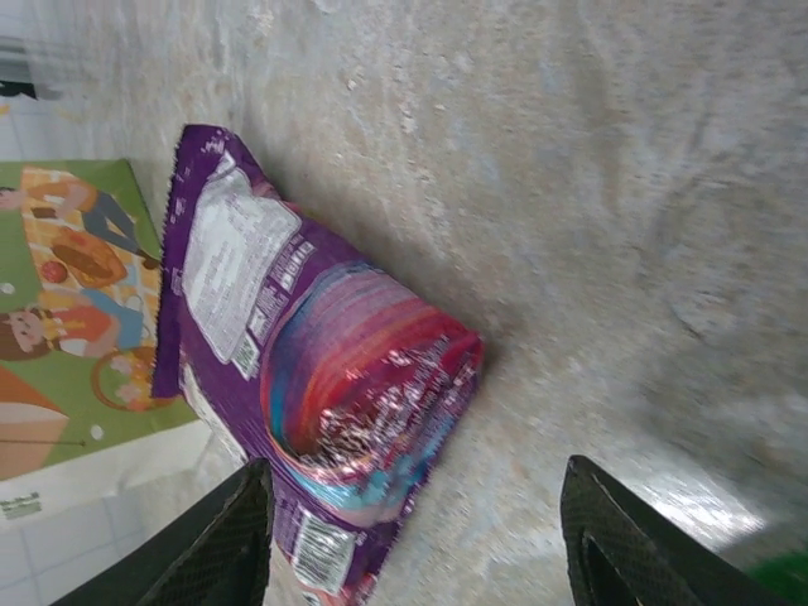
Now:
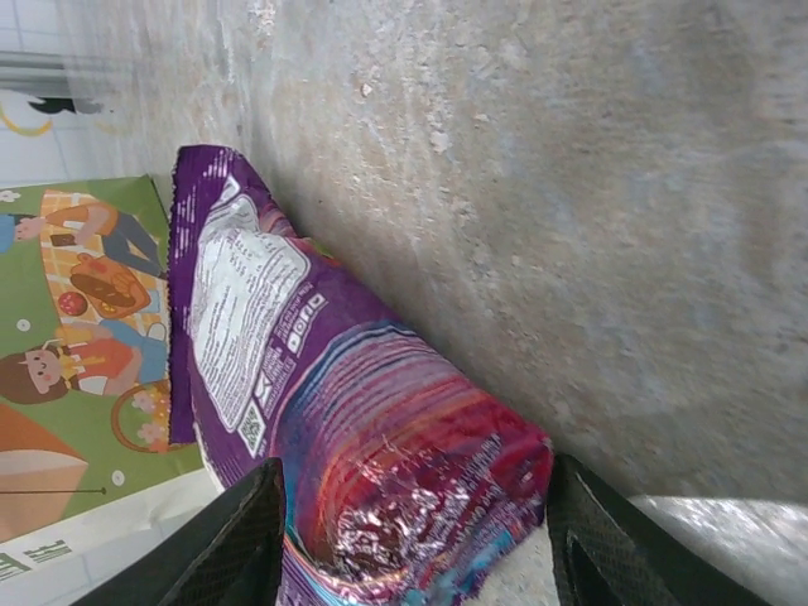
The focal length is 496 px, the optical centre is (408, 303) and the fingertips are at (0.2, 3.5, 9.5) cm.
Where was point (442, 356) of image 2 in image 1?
[405, 286]
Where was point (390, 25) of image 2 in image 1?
[373, 36]
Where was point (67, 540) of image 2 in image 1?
[41, 494]
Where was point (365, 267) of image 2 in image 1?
[343, 227]
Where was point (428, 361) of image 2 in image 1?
[395, 288]
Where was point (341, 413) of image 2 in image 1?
[326, 331]
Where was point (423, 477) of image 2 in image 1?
[389, 373]
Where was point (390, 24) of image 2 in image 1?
[373, 35]
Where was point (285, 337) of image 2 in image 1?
[279, 277]
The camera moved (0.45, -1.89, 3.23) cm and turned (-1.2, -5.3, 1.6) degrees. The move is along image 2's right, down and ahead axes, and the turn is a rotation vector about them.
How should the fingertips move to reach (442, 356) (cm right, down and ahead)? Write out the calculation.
Match in image 1: (405, 286)
Lens distortion: small
Without the rotation = (405, 286) rotated by (1.2, 5.3, -1.6) degrees = (450, 275)
Shift in y = 275 - 356 = -81 px
Pixels from centre = 275 - 303 = -28 px
Depth = (focal length * move down - pixels from centre * move ahead) / shift = (496 * (-1.89) - (-28) * 3.23) / (-81) = (-937.44 - (-90.44)) / (-81) = -847 / (-81) = 10.5 cm
Right of the camera = (x - centre x) * depth / focal length = (442 - 408) * 10.5 / 496 = 0.7 cm
Down from the camera = (y - centre y) * depth / focal length = (356 - 303) * 10.5 / 496 = 1.1 cm
Offset = (right, down, depth) - fingertips = (0.7, 1.1, 10.5) - (0.2, 3.5, 9.5) = (0.5, -2.4, 1.0) cm
If I closed now, would that point be between the fingertips? no
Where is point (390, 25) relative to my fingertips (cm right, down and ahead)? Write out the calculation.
Match in image 1: (373, 36)
Lens distortion: small
Without the rotation = (373, 36) rotated by (1.2, 5.3, -1.6) degrees = (411, 24)
Shift in x = 411 - 390 = 21 px
Pixels from centre = 411 - 408 = 3 px
Depth = (focal length * move right - pixels from centre * move ahead) / shift = (496 * 0.45 - 3 * 3.23) / 21 = (223.2 - 9.69) / 21 = 213.51 / 21 = 10.2 cm
Right of the camera = (x - centre x) * depth / focal length = (390 - 408) * 10.2 / 496 = -0.4 cm
Down from the camera = (y - centre y) * depth / focal length = (25 - 303) * 10.2 / 496 = -5.7 cm
Offset = (right, down, depth) - fingertips = (-0.4, -5.7, 10.2) - (0.2, 3.5, 9.5) = (-0.6, -9.2, 0.7) cm
If I closed now, would that point be between the fingertips? no
